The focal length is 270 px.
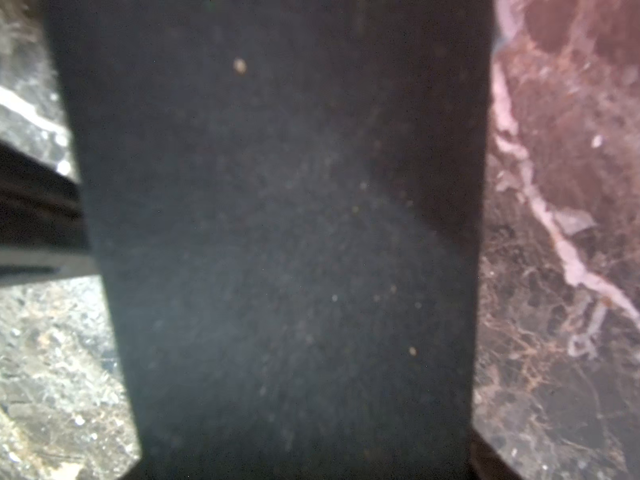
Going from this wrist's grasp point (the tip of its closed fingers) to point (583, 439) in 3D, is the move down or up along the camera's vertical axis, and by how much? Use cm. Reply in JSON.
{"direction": "down", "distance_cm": 1.8}

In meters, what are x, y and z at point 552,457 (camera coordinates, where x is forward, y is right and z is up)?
(0.105, 0.091, -0.079)

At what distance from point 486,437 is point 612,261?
0.075 meters

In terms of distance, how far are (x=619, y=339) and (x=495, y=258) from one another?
0.178 ft

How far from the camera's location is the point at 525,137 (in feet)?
0.301

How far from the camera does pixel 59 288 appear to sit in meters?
0.101

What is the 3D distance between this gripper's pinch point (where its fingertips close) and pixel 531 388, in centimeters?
7.7

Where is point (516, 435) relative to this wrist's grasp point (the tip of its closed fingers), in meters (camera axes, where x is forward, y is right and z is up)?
(0.011, 0.073, -0.017)

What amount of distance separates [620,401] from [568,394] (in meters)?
0.019

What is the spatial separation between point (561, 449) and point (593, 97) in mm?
120

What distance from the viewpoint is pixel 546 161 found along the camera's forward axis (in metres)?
0.093

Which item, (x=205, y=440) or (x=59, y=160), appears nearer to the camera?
(x=205, y=440)

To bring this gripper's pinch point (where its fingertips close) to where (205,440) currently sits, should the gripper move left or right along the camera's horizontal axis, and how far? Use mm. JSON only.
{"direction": "left", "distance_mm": 25}

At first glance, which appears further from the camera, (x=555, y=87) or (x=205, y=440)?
(x=555, y=87)

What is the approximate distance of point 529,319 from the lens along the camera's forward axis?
0.099 meters

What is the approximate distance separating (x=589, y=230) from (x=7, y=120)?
20.7 cm

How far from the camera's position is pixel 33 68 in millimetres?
92

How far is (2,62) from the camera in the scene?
91 millimetres

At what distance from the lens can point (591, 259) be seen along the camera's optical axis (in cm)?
9.6

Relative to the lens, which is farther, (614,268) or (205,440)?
(614,268)

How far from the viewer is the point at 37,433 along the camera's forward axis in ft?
0.356

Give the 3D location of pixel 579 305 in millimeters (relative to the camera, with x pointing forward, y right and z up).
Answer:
(98, 93, -22)

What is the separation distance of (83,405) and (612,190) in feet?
0.694

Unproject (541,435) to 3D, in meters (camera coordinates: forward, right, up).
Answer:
(0.104, 0.086, -0.070)

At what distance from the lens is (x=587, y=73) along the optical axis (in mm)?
89
